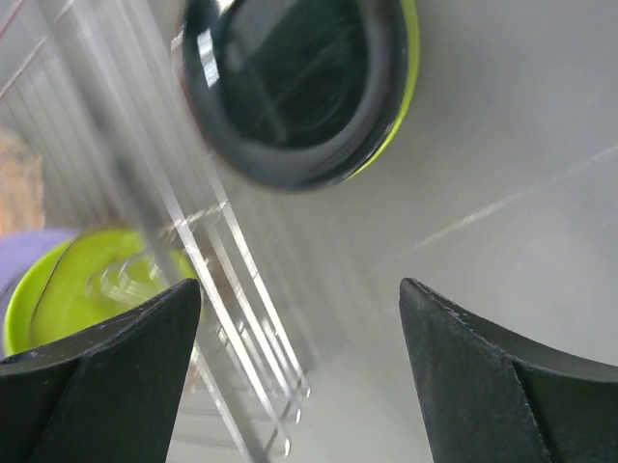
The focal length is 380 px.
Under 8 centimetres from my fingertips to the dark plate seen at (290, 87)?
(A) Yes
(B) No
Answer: (B)
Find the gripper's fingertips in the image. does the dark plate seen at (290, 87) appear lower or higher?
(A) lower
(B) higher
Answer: (B)
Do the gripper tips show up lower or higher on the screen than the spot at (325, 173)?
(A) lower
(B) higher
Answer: (A)
